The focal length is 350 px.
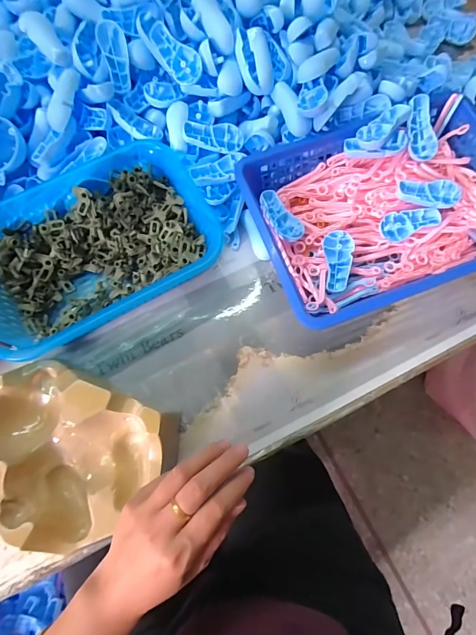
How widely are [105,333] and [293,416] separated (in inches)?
9.09

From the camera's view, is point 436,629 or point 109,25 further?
point 436,629

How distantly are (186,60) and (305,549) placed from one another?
1.917 ft

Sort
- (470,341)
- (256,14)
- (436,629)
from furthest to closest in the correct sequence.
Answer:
(436,629) > (256,14) > (470,341)

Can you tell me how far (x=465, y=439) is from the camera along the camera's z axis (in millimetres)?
969

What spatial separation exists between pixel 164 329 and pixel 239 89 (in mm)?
293

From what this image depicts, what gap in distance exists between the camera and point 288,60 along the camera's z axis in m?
0.405

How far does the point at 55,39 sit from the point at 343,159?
0.344 meters

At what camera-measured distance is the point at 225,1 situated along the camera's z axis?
0.424 m

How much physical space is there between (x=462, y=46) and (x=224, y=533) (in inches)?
28.16

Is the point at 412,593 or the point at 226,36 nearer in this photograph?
the point at 226,36

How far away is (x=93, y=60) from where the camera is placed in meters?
0.418

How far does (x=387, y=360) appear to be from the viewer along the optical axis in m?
0.368

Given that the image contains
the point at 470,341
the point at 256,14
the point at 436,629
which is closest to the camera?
the point at 470,341

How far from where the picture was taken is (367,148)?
1.274 ft

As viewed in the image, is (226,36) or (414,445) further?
(414,445)

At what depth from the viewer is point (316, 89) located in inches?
15.30

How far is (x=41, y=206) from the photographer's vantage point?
0.419 metres

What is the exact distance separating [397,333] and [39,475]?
1.279ft

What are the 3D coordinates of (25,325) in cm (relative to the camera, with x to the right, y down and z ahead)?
(-22.6, 1.0, 38.1)

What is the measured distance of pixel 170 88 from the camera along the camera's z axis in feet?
1.413

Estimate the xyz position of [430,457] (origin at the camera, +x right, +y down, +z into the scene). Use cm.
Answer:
(56.3, 41.2, 96.5)

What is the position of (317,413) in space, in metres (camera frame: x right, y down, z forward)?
(0.084, 0.102, 0.357)
